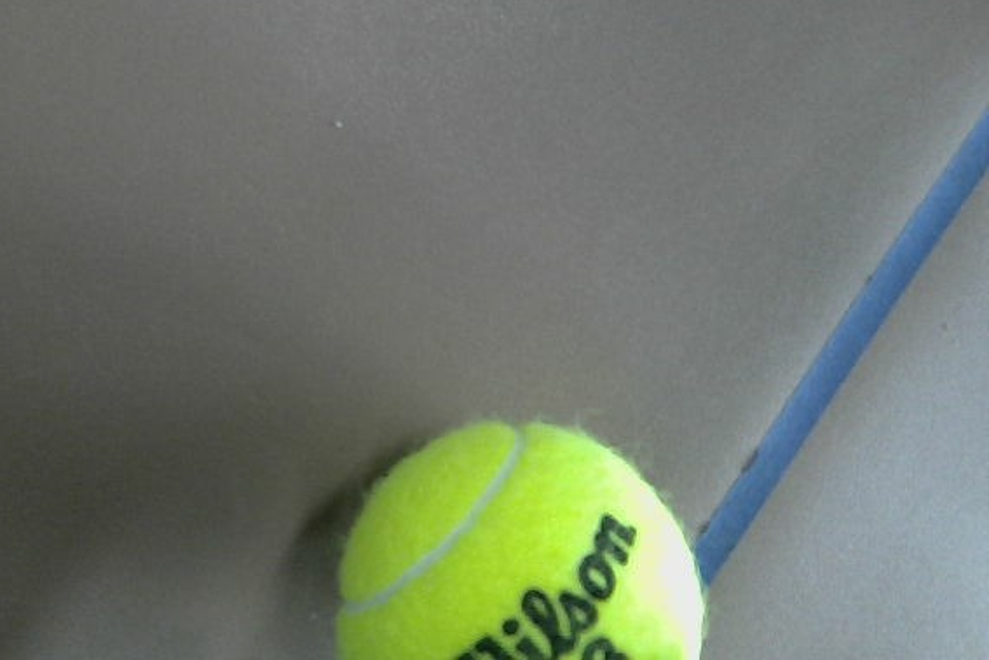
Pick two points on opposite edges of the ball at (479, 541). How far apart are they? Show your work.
True size ≈ 6.2 cm
Endpoints: (346, 541), (686, 541)
Size in pixels = 686 - 346 = 340 px
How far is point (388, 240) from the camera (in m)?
0.181
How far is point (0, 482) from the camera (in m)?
0.169
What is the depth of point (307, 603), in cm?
18.2
